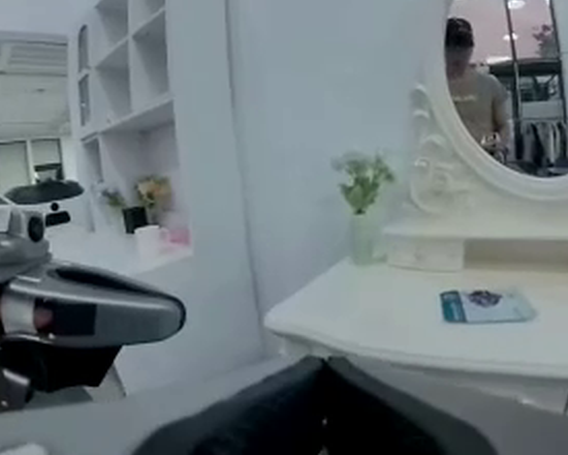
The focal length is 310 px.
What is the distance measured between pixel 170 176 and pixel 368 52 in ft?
3.64

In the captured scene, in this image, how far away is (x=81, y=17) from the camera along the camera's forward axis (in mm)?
1386

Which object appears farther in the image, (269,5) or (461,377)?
(269,5)

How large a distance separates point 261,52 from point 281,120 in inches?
10.53

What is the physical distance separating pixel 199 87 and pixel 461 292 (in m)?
1.02

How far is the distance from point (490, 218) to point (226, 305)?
0.96 m

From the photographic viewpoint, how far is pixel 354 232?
0.75m

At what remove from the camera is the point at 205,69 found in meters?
1.04

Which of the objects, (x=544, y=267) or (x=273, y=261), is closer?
(x=544, y=267)

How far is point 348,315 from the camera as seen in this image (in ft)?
1.78

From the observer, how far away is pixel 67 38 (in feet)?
7.85

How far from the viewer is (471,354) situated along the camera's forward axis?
369 millimetres

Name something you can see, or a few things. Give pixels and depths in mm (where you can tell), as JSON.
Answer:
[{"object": "blue card", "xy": [490, 305], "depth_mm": 465}, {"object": "oval mirror", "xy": [538, 69]}]

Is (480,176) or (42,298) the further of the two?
(480,176)

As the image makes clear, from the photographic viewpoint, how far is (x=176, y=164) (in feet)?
4.77

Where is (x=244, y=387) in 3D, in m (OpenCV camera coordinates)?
(-0.012, 0.047, 0.089)

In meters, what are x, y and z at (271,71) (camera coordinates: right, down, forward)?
(-0.052, -0.534, 1.005)

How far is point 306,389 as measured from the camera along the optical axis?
10.0 cm
